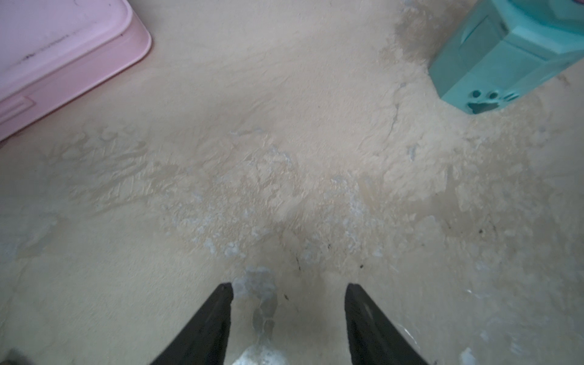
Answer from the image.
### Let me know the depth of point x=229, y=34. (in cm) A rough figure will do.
Along the camera's viewing axis, point x=229, y=34 is 17 centimetres out.

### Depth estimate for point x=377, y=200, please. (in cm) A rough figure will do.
The picture puts point x=377, y=200 at a depth of 14 centimetres.

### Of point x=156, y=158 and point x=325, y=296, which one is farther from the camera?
Depth comparison of point x=325, y=296 and point x=156, y=158: the farther is point x=156, y=158.

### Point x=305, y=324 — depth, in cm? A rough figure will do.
Point x=305, y=324 is at a depth of 12 centimetres.

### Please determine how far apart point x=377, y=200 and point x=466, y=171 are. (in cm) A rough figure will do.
As the crow flies, point x=377, y=200 to point x=466, y=171 is 7 centimetres.

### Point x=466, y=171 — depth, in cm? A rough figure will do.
In camera coordinates, point x=466, y=171 has a depth of 14 centimetres.

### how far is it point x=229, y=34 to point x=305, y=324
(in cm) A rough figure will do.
As the crow flies, point x=229, y=34 to point x=305, y=324 is 21 centimetres.

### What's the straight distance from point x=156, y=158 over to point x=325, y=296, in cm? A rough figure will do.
From point x=156, y=158 to point x=325, y=296 it is 14 centimetres.

